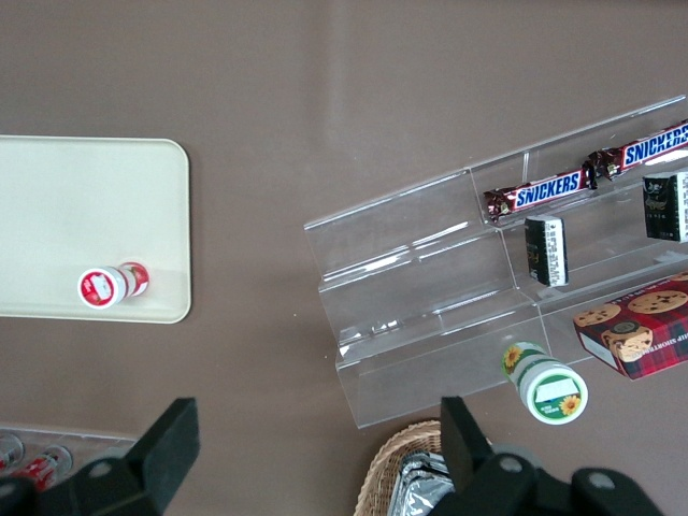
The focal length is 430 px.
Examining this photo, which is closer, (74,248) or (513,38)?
(513,38)

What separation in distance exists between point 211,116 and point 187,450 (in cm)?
53.2

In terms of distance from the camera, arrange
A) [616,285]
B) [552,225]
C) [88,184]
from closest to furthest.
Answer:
[552,225] → [616,285] → [88,184]

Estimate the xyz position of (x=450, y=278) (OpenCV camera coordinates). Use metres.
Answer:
(0.140, 0.034, 0.595)

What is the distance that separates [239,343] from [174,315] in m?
0.101

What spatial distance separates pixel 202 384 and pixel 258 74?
448 millimetres

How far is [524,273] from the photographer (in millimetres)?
585

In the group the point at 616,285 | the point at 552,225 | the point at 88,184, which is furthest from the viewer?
the point at 88,184

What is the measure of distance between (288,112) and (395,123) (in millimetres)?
144

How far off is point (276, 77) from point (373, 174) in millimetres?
182

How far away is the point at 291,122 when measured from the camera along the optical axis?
57.8 cm

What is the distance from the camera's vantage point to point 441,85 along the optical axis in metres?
0.563

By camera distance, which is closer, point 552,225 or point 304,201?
point 552,225

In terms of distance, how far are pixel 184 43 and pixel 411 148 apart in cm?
33.4

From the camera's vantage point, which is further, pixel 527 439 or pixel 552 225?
pixel 527 439

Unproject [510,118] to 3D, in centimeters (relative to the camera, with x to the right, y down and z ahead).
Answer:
(21.0, -17.9, 56.4)

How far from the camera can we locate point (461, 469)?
0.116 metres

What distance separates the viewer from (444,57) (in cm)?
55.7

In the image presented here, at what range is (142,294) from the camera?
618 mm

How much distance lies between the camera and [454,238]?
58.1 cm

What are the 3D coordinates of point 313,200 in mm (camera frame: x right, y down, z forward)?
(-51, -75, 589)

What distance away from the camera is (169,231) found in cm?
60.7

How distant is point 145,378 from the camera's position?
0.641 metres
